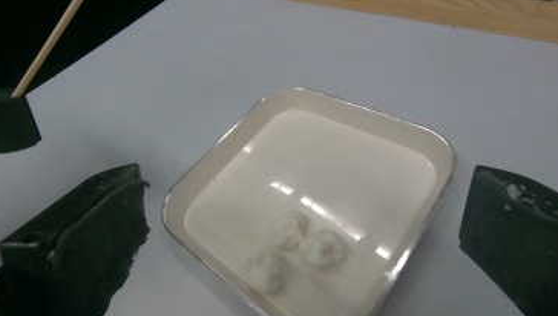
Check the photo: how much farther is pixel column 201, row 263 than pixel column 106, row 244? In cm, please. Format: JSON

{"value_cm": 14.3}

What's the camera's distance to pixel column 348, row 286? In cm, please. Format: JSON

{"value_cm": 18.1}

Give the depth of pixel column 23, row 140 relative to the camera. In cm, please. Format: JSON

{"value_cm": 13.7}

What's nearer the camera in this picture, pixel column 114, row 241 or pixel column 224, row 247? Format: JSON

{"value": "pixel column 114, row 241"}

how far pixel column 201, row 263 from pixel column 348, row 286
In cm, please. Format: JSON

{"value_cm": 9.2}

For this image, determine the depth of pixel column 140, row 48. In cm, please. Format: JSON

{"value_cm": 42.0}

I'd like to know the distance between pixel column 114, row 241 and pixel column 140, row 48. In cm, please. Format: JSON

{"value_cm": 41.0}

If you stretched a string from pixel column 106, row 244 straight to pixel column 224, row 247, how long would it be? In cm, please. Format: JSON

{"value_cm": 15.0}

